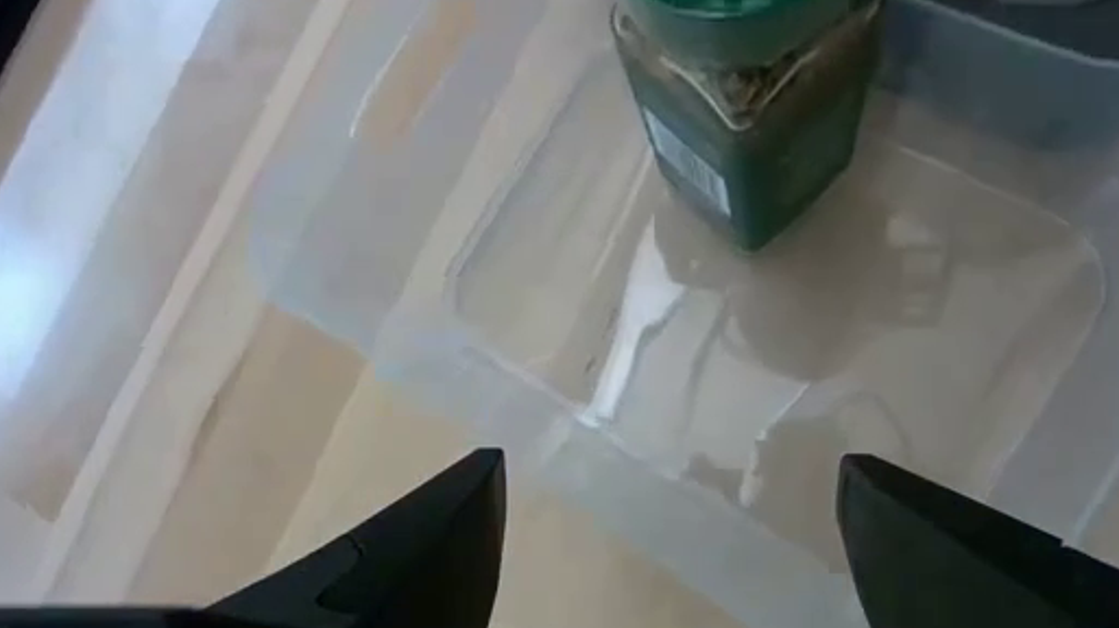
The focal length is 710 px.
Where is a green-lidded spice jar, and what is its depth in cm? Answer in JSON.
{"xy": [747, 38], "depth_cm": 12.2}
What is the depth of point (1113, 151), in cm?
19.9
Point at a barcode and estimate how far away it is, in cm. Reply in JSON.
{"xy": [699, 173], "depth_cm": 17.6}
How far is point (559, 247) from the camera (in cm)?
23.8
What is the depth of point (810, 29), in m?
0.124
